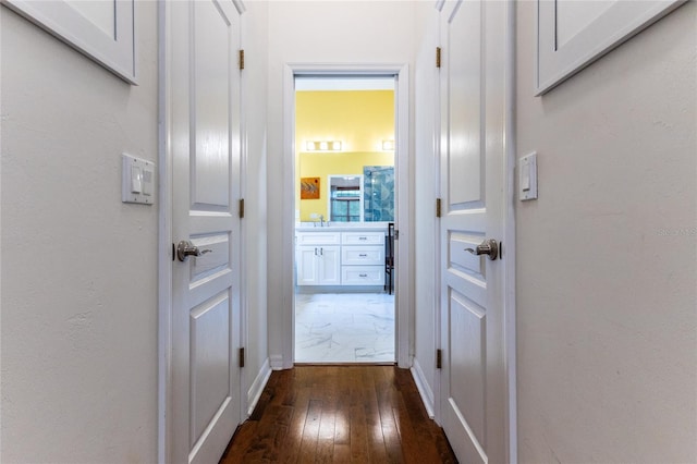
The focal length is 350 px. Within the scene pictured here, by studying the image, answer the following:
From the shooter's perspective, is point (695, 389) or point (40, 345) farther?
point (40, 345)

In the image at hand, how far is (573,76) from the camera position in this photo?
2.35ft

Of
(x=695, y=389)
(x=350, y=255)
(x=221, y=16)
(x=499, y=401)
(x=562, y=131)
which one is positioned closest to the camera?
(x=695, y=389)

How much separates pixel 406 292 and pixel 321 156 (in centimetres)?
336

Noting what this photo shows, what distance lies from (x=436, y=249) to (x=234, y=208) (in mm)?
981

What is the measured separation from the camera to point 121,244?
0.84 m

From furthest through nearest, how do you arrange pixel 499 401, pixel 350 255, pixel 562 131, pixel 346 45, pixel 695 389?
pixel 350 255 → pixel 346 45 → pixel 499 401 → pixel 562 131 → pixel 695 389

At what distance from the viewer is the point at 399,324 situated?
2.38 meters

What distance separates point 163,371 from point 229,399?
0.64m

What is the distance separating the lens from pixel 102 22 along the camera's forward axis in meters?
0.74

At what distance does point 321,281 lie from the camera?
189 inches

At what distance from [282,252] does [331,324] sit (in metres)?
1.35

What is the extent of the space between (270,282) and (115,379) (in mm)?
1508

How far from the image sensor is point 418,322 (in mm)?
2213

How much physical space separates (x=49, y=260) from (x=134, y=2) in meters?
0.66

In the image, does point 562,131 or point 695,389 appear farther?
point 562,131

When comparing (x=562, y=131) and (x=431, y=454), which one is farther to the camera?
(x=431, y=454)

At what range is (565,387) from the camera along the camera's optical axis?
2.47 feet

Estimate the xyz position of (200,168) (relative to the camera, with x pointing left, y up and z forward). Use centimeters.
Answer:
(54, 23, 126)

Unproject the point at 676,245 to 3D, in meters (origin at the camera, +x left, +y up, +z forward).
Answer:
(-0.47, -0.02, 0.49)

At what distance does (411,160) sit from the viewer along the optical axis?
7.70 ft

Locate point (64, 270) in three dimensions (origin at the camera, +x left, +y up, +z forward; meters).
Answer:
(0.54, -0.07, 0.66)

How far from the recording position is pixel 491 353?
1120 mm
